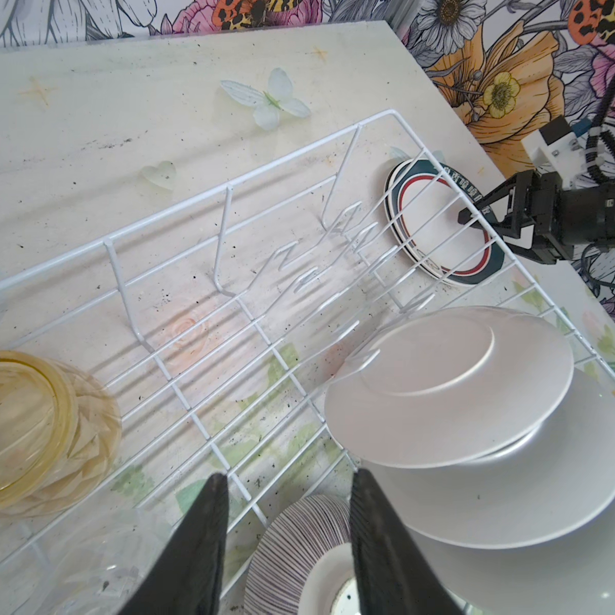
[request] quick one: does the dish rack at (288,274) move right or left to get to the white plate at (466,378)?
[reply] Right
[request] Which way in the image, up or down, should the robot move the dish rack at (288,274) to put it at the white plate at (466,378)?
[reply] Down
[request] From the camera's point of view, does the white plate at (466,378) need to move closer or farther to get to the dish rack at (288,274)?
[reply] Farther
